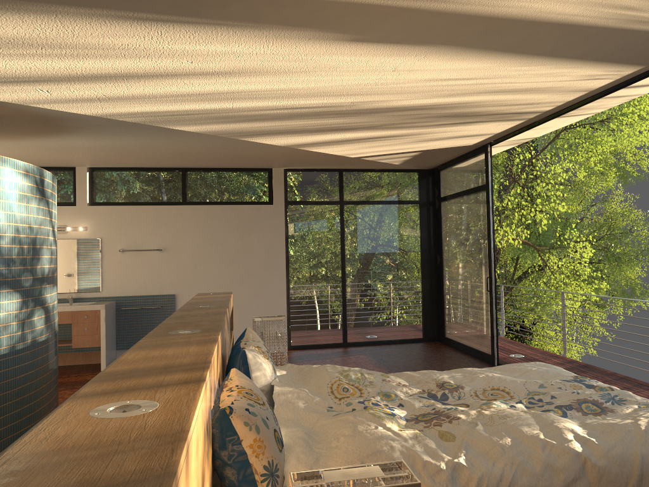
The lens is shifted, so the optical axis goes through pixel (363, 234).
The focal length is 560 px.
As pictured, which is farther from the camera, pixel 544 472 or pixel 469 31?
pixel 469 31

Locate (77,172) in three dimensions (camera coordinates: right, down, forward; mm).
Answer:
(-3599, -792, 7048)

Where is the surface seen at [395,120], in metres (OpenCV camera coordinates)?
(0.23, -0.81, 3.97)

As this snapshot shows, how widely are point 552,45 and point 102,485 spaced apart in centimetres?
268

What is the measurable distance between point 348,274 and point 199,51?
596 centimetres

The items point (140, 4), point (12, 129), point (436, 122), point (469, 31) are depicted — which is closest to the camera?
point (140, 4)

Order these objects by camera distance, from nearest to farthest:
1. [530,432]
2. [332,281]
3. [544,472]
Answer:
1. [544,472]
2. [530,432]
3. [332,281]

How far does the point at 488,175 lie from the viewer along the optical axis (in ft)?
20.7

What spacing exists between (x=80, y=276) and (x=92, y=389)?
6.27m

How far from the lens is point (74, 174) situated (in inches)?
280

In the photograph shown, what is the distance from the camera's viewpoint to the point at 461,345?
7165mm

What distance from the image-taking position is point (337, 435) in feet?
6.72

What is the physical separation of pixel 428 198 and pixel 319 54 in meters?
5.95

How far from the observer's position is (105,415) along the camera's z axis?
1.17m

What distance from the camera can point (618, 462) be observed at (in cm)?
195

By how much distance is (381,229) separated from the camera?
796cm

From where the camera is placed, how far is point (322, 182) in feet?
25.6

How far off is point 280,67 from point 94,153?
3.22 metres

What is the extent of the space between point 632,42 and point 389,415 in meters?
2.31

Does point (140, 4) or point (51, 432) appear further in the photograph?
point (140, 4)

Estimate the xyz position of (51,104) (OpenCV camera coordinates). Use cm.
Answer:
(-127, -53, 229)

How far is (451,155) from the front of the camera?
6887 millimetres
